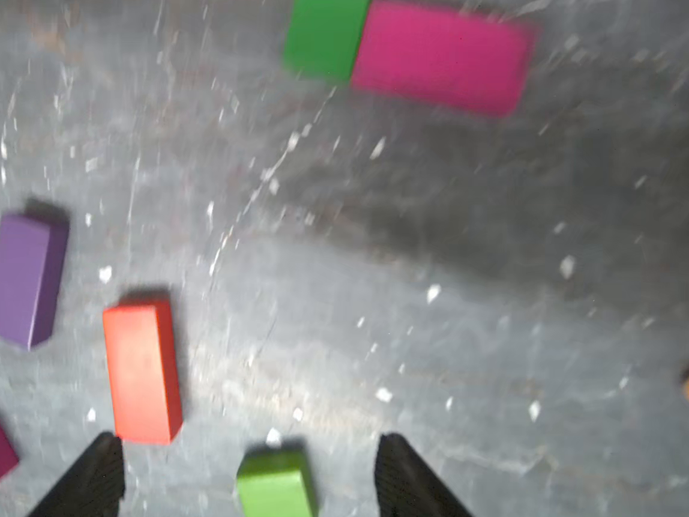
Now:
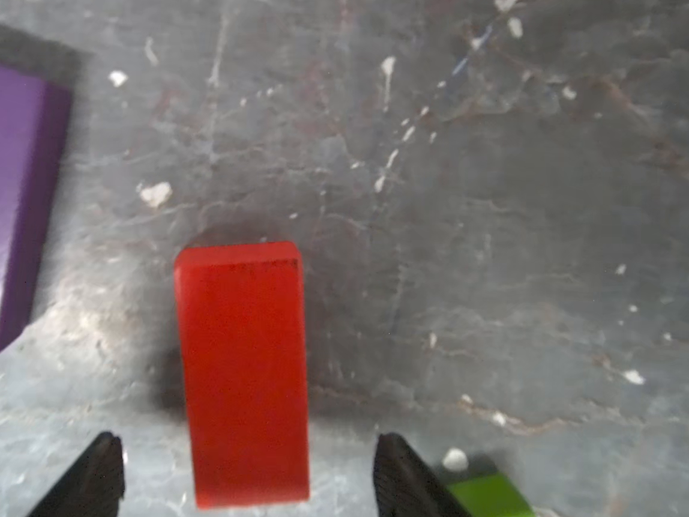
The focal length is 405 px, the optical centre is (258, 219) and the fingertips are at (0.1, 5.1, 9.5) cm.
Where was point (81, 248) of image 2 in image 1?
[73, 300]
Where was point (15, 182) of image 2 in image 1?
[39, 272]
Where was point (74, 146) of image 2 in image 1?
[70, 251]
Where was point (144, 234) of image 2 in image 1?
[101, 294]
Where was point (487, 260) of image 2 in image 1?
[276, 313]
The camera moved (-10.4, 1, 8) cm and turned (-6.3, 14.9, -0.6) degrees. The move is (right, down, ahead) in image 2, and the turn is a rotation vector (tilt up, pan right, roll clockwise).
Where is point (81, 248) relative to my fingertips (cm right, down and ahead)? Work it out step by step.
In image 1: (73, 300)
Lens distortion: small
Corrected for the turn = (73, 300) rotated by (6.3, -14.9, 0.6) degrees = (-71, 262)
Shift in x = -71 - 81 = -152 px
Pixels from centre = -71 - 258 = -329 px
Depth = (focal length · move right - pixels from centre · move ahead) / shift = (405 · (-10.4) - (-329) · 8) / (-152) = (-4212 - (-2632)) / (-152) = -1580 / (-152) = 10.4 cm
Right of the camera = (x - centre x) · depth / focal length = (81 - 258) · 10.4 / 405 = -4.5 cm
Down from the camera = (y - centre y) · depth / focal length = (248 - 219) · 10.4 / 405 = 0.7 cm
Offset = (right, down, depth) - fingertips = (-4.5, 0.7, 10.4) - (0.1, 5.1, 9.5) = (-4.6, -4.4, 0.9) cm
If I closed now, would that point be between the fingertips? no
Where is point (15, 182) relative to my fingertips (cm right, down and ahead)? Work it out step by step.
In image 1: (39, 272)
Lens distortion: small
Corrected for the turn = (39, 272) rotated by (6.3, -14.9, 0.6) degrees = (-121, 230)
Shift in x = -121 - 15 = -136 px
Pixels from centre = -121 - 258 = -379 px
Depth = (focal length · move right - pixels from centre · move ahead) / shift = (405 · (-10.4) - (-379) · 8) / (-136) = (-4212 - (-3032)) / (-136) = -1180 / (-136) = 8.7 cm
Right of the camera = (x - centre x) · depth / focal length = (15 - 258) · 8.7 / 405 = -5.2 cm
Down from the camera = (y - centre y) · depth / focal length = (182 - 219) · 8.7 / 405 = -0.8 cm
Offset = (right, down, depth) - fingertips = (-5.2, -0.8, 8.7) - (0.1, 5.1, 9.5) = (-5.3, -5.9, -0.8) cm
If I closed now, would that point be between the fingertips? no
